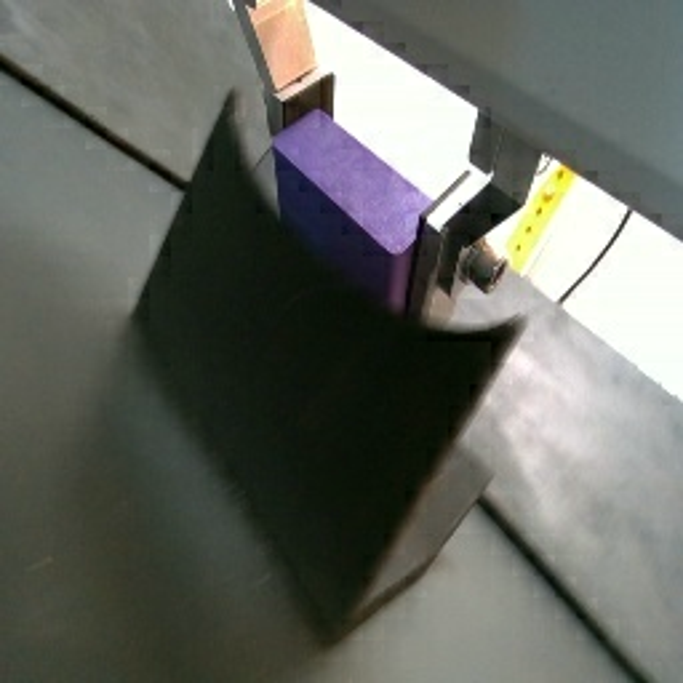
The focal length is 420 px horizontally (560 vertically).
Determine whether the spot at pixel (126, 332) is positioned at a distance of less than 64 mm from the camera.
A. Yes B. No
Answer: B
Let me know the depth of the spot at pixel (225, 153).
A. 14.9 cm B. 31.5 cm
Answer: A
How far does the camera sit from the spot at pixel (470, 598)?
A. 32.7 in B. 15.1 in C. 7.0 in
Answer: C
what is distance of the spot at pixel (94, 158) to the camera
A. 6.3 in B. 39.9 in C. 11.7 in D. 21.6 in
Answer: C
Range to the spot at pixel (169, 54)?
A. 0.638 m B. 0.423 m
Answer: B
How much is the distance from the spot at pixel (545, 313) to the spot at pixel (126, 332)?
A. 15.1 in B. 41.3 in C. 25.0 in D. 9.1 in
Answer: A
